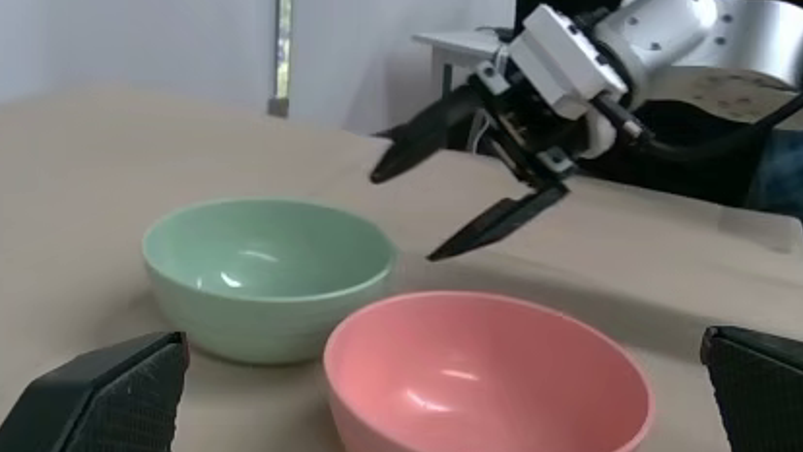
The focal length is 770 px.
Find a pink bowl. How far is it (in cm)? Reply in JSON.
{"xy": [485, 410], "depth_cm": 35.7}
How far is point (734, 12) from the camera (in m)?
0.404
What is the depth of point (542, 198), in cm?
42.9
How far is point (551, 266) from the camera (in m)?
0.543
